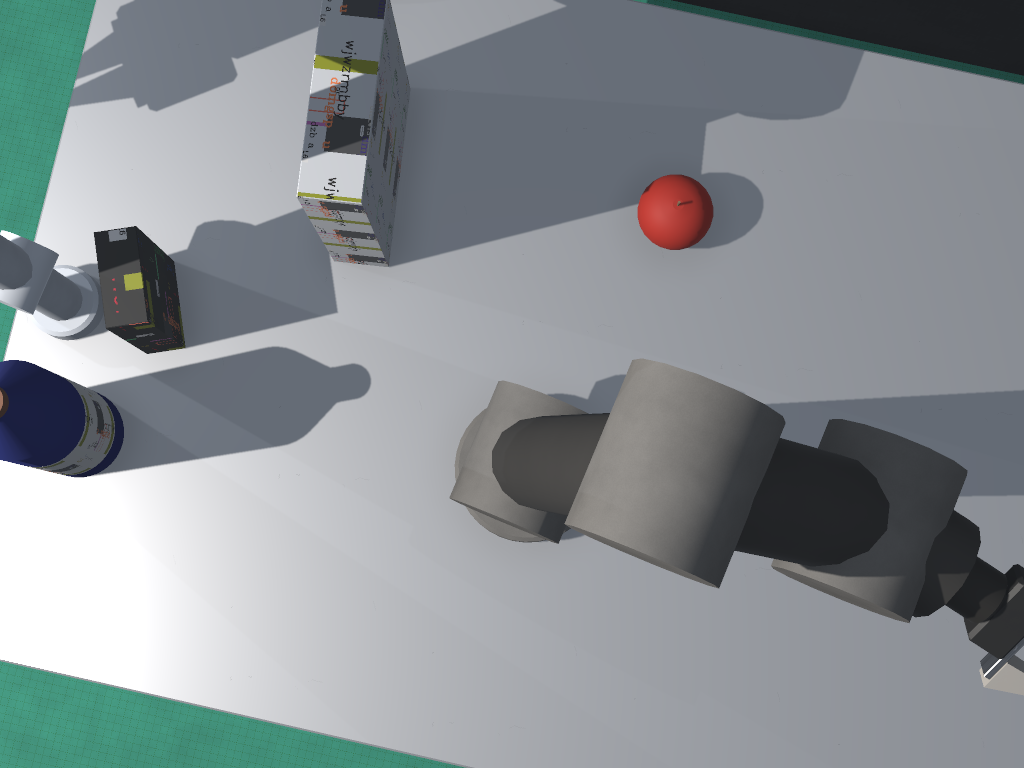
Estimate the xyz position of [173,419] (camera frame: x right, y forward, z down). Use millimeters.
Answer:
(-337, 1752, 35)

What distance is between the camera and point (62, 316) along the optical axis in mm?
1708

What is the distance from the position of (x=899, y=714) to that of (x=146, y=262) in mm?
841

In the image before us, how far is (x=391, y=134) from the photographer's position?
5.416 feet

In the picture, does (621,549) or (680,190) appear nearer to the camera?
(621,549)

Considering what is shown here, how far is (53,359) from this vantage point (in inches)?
69.27

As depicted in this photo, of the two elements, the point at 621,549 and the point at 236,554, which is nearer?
the point at 621,549

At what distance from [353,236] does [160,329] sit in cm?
20.1

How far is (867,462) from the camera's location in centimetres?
126.2

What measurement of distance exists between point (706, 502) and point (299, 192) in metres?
0.53

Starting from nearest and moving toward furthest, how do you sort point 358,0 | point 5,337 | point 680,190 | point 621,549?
1. point 621,549
2. point 358,0
3. point 680,190
4. point 5,337

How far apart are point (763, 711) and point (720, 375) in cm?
33.2

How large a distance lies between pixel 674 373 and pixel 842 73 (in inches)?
30.31

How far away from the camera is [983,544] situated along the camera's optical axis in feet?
5.68

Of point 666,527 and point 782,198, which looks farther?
point 782,198

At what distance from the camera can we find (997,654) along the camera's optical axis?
4.356ft

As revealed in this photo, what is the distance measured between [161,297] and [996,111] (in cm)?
85.4

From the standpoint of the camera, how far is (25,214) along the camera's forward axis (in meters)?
2.71

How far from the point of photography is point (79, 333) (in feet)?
5.70

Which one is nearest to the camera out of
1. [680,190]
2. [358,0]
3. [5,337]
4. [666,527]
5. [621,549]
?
[666,527]

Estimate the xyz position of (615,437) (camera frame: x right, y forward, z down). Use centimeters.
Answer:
(6.7, 113.5, 3.5)

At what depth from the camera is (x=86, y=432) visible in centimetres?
160.6

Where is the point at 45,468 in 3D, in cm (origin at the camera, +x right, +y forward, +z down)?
(-42.8, 161.2, 7.7)
